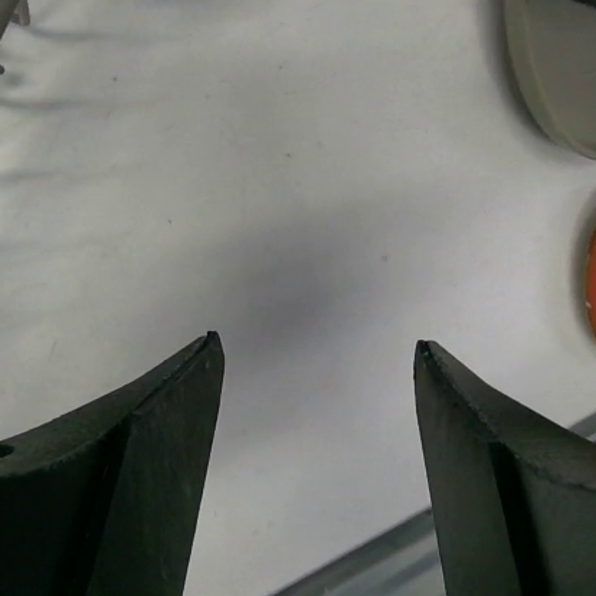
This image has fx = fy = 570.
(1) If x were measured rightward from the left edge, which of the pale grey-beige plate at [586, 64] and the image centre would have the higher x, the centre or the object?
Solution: the object
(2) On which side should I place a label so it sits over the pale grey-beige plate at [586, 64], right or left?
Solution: right
